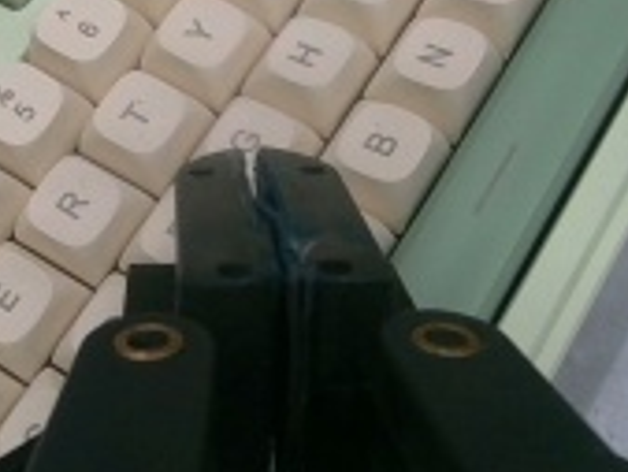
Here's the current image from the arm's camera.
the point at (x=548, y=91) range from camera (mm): 135
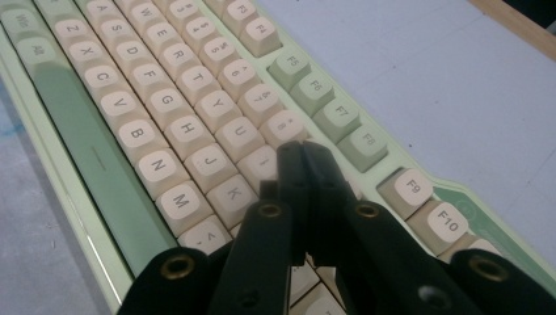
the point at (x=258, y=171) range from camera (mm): 124
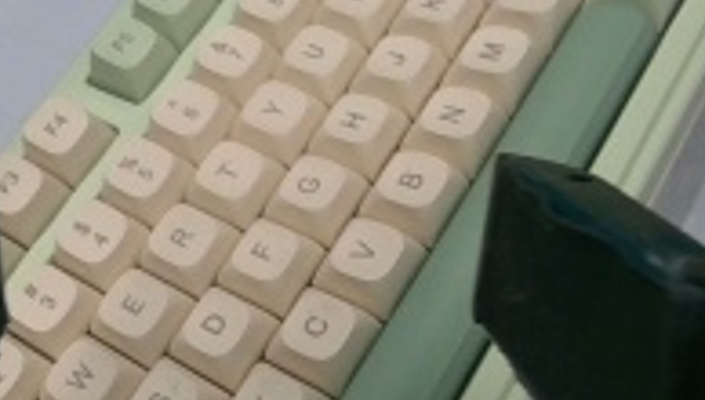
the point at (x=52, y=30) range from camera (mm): 267
